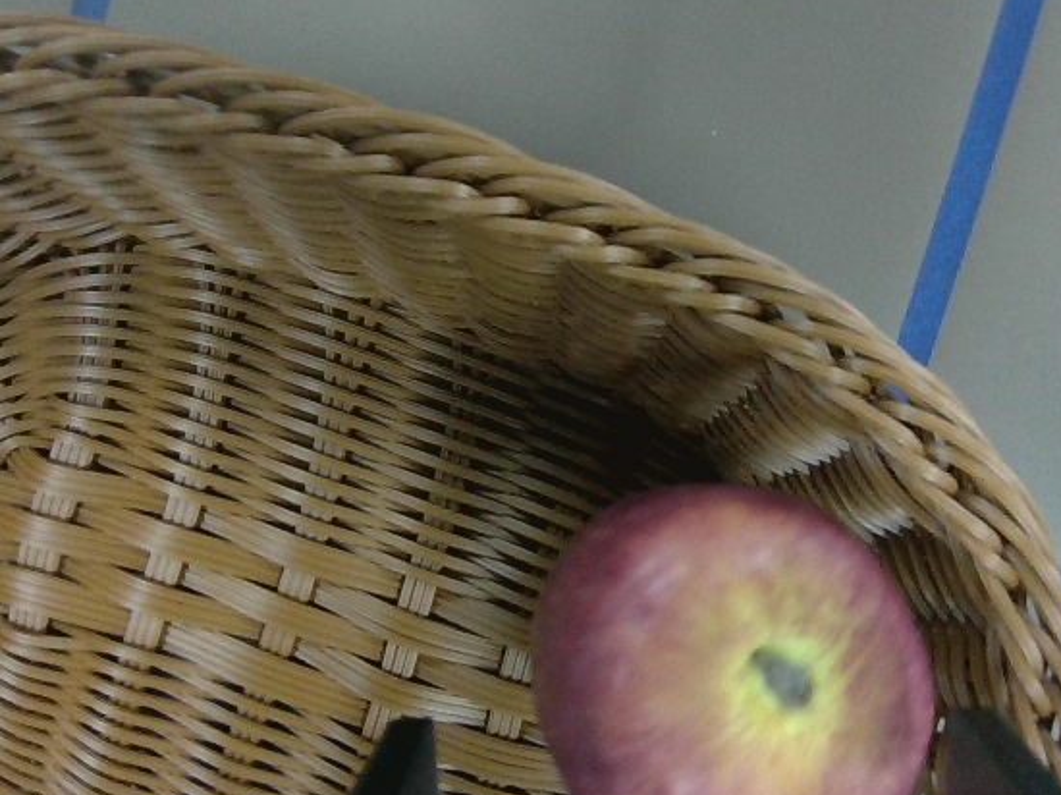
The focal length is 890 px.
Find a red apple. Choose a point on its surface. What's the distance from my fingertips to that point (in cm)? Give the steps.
Where the fingertips would meet: pixel (689, 746), depth ≈ 16.0 cm
Red apple: pixel (735, 678), depth ≈ 16.7 cm
Forward = object depth − fingertip depth = 16.7 − 16.0 = 0.7 cm
Right of the fingertips ≈ 0.9 cm
Down from the fingertips ≈ -1.0 cm
Distance = √(forward² + right² + down²) = √(0.7² + 0.9² + (-1.0)²) = 1.5 cm
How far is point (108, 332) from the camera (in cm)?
22.4
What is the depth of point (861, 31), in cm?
22.8
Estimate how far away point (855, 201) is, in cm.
23.1
